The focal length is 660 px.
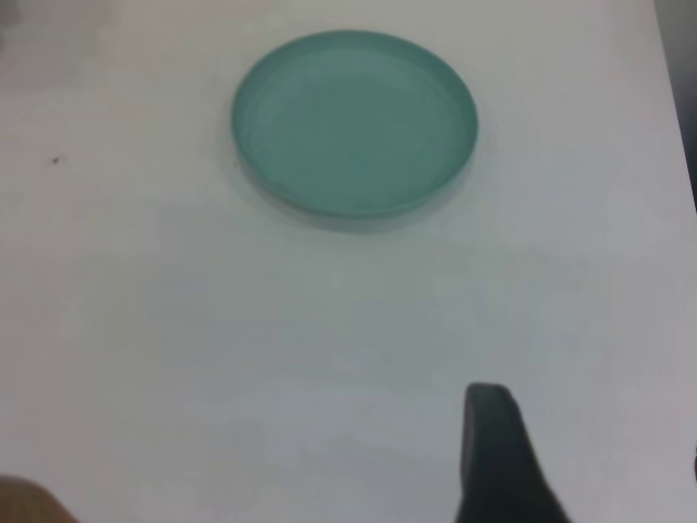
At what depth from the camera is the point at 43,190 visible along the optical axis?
51.8cm

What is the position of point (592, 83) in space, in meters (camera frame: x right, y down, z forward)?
(0.225, -0.166, 0.601)

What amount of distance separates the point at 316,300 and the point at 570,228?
208 millimetres

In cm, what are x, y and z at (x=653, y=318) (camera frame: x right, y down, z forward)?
(22.5, 3.7, 48.4)

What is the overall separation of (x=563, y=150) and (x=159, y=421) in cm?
38.5

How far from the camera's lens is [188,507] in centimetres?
40.6

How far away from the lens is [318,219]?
51.5 centimetres

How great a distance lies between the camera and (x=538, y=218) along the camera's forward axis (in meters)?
0.524

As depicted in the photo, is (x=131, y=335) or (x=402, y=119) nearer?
(x=131, y=335)

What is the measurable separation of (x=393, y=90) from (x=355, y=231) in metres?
0.149

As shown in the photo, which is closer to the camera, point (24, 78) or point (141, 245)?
point (141, 245)

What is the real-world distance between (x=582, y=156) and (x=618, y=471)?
0.260 m

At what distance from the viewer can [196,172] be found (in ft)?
1.748

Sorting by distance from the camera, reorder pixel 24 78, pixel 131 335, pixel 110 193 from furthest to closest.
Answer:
pixel 24 78 > pixel 110 193 > pixel 131 335

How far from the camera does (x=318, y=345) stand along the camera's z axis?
18.17 inches

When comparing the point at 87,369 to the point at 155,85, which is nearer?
the point at 87,369

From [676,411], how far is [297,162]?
33.0 centimetres

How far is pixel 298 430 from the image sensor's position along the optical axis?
0.432 m

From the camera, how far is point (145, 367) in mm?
449

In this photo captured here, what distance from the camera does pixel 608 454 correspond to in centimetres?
43.2

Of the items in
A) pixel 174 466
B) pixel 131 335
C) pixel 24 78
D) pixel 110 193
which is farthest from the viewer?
pixel 24 78

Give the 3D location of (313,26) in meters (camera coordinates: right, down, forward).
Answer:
(-0.028, -0.225, 0.624)

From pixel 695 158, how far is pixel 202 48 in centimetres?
56.0
